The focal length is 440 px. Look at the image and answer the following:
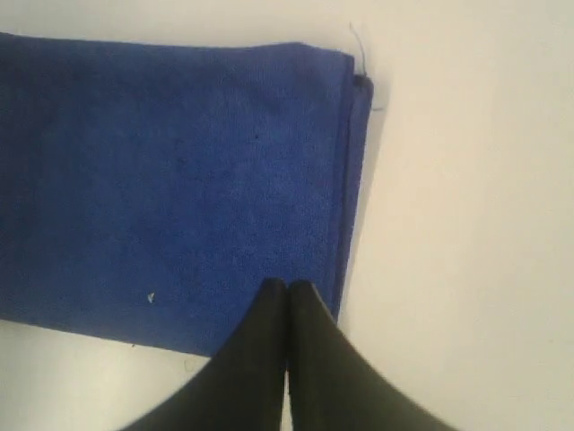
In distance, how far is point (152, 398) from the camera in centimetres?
27.8

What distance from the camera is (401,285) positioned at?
0.250m

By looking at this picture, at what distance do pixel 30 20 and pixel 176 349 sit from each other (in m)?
0.225

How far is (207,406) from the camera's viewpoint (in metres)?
0.063

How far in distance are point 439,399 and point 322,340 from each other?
0.657 ft

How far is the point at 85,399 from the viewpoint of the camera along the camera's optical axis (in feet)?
0.936

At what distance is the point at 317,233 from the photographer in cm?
24.5

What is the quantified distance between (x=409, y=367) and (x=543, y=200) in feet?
0.381

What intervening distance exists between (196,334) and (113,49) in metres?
0.172

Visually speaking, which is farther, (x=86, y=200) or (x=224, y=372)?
(x=86, y=200)

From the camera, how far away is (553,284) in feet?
0.775

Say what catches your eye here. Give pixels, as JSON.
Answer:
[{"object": "loose thread", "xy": [360, 46]}]

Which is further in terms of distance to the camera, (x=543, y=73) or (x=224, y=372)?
(x=543, y=73)

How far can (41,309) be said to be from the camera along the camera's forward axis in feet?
0.907

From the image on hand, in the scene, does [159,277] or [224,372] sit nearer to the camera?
[224,372]

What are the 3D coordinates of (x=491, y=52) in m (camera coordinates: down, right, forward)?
(-0.076, 0.109, 0.236)

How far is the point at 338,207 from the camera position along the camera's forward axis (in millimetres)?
246

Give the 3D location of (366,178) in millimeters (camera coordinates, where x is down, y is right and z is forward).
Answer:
(-10, 46, 250)
